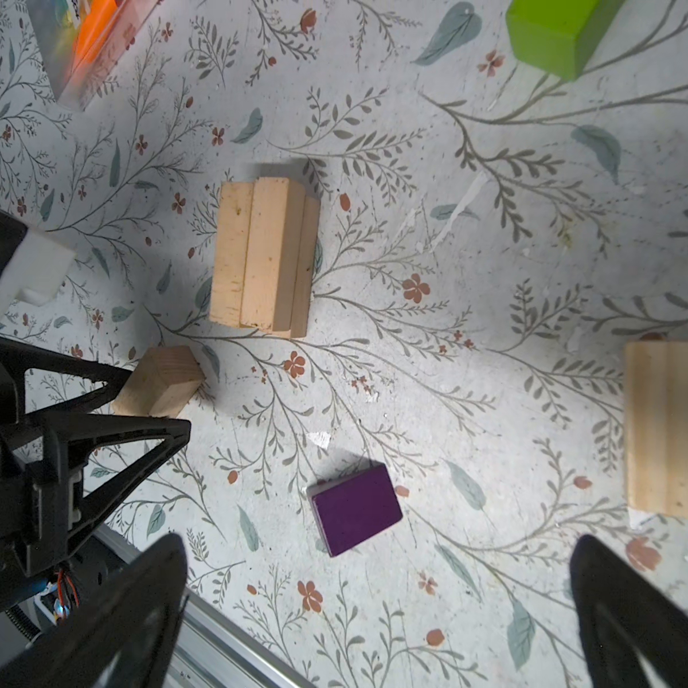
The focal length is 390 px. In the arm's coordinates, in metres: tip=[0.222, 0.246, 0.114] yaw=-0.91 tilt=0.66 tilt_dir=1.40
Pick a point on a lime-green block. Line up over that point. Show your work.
Lime-green block: at (557, 30)
Going straight down, the gripper lands at: (476, 447)
Error right in the picture: about 0.039 m
Error up in the picture: about 0.155 m
Picture right, in the arm's axes = (cos(yaw), sin(yaw)) = (cos(-0.91), sin(-0.91)) = (0.614, -0.790)
Picture up, in the arm's axes = (-sin(yaw), cos(yaw)) = (0.790, 0.614)
Move = error right * picture right + error up * picture up = 0.039 * (0.614, -0.790) + 0.155 * (0.790, 0.614) = (0.146, 0.064) m
New position = tip + move = (0.222, 0.246) + (0.146, 0.064) = (0.368, 0.310) m
Distance to move = sqrt(0.146^2 + 0.064^2) = 0.159 m
Already lined up (within 0.02 m)? 0.159 >= 0.02, so no
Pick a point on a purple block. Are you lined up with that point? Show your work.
Purple block: at (355, 505)
Going straight down, the gripper lands at: (476, 447)
Error right in the picture: about -0.059 m
Error up in the picture: about -0.030 m
Picture right, in the arm's axes = (cos(yaw), sin(yaw)) = (cos(-0.91), sin(-0.91)) = (0.614, -0.790)
Picture up, in the arm's axes = (-sin(yaw), cos(yaw)) = (0.790, 0.614)
Move = error right * picture right + error up * picture up = -0.059 * (0.614, -0.790) + (-0.030) * (0.790, 0.614) = (-0.060, 0.028) m
New position = tip + move = (0.222, 0.246) + (-0.060, 0.028) = (0.162, 0.274) m
Distance to move = sqrt((-0.060)^2 + 0.028^2) = 0.066 m
Lined up (within 0.02 m)? 0.066 >= 0.02, so no
